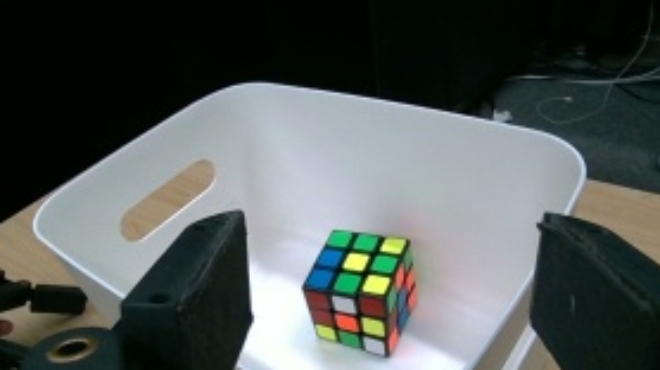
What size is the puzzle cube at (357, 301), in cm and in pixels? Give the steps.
Actual size: about 7.7 cm
Opposite edges: (344, 345), (377, 236)
Apparent size = sqrt((377 - 344)^2 + (345 - 236)^2) = 114 px
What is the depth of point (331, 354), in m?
0.355
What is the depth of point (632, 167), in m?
1.454
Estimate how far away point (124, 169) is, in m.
0.328
